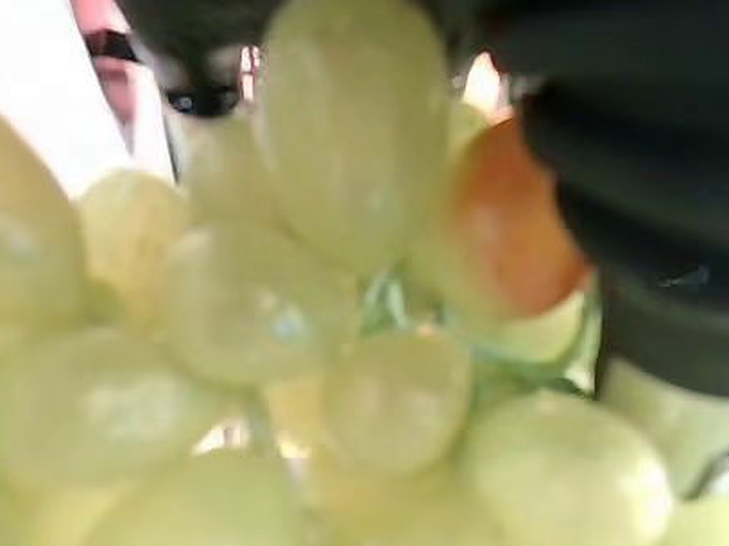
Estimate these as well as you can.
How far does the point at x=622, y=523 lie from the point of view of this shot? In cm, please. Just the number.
5.7
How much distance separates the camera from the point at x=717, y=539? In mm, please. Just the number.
64
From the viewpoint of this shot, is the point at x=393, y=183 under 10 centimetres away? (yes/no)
Yes
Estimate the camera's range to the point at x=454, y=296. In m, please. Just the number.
0.068
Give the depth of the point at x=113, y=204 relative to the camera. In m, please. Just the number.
0.072
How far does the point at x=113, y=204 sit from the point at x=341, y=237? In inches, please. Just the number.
1.2
